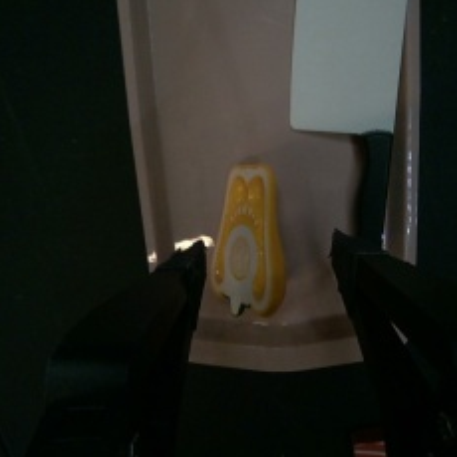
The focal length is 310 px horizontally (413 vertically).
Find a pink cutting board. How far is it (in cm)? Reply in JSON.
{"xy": [187, 140], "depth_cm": 20.0}
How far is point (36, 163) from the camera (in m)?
0.23
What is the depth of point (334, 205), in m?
0.19
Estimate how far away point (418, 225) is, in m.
0.18
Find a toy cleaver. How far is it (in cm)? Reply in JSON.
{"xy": [352, 50], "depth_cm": 17.3}
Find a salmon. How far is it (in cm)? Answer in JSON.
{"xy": [247, 259], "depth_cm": 17.5}
